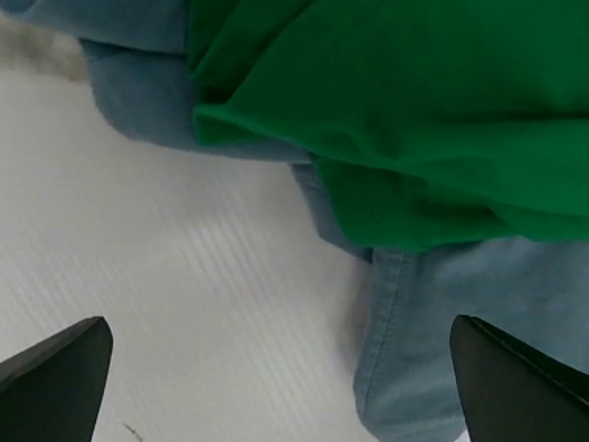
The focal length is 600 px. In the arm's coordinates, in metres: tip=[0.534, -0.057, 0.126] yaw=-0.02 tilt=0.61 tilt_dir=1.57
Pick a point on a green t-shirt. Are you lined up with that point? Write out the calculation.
Green t-shirt: pixel (493, 61)
Going straight down, the gripper lands at: (285, 228)
Error right in the image ≈ 0.066 m
Error up in the image ≈ 0.066 m
Image right, in the arm's axes = (cos(yaw), sin(yaw)) = (cos(-0.02), sin(-0.02)) = (1.000, -0.020)
Image up, in the arm's axes = (-sin(yaw), cos(yaw)) = (0.020, 1.000)
Move = error right * image right + error up * image up = 0.066 * (1.000, -0.020) + 0.066 * (0.020, 1.000) = (0.067, 0.065) m
New position = tip + move = (0.534, -0.057) + (0.067, 0.065) = (0.601, 0.008) m
Length of the move = sqrt(0.067^2 + 0.065^2) = 0.093 m
Lined up (within 0.02 m)? 0.093 >= 0.02, so no
